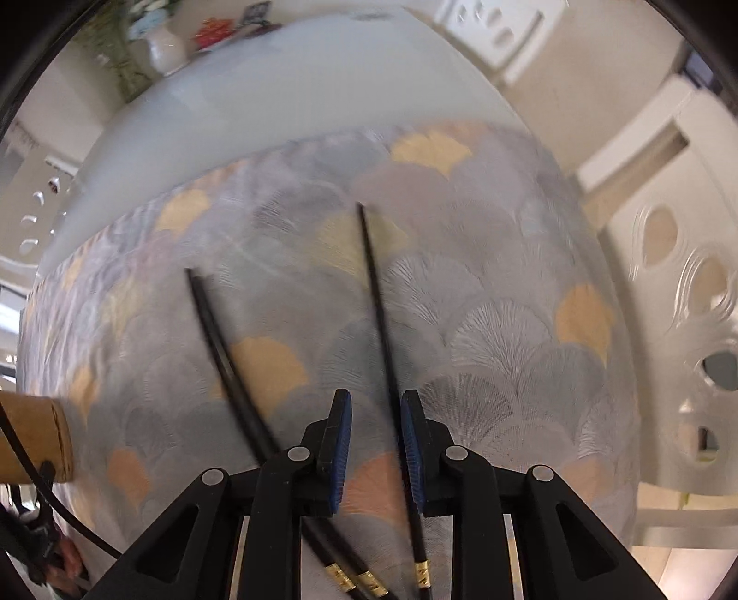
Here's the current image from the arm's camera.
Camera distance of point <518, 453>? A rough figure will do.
12 centimetres
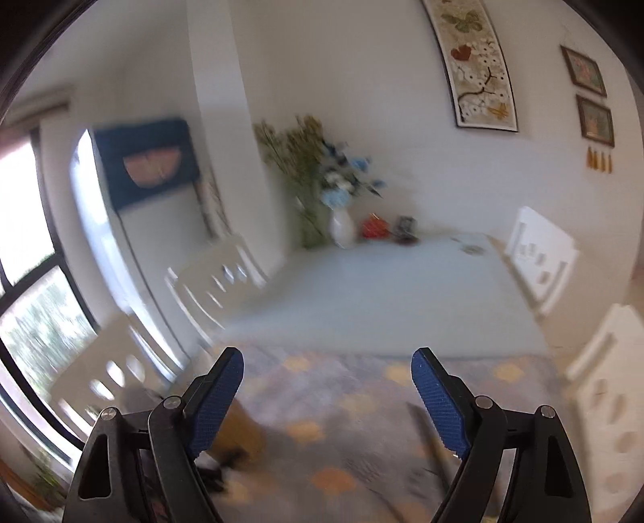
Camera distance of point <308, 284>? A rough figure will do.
74 centimetres
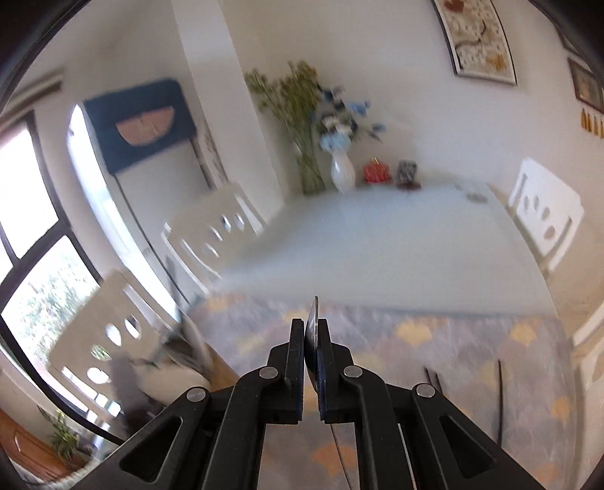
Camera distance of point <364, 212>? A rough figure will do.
67 centimetres
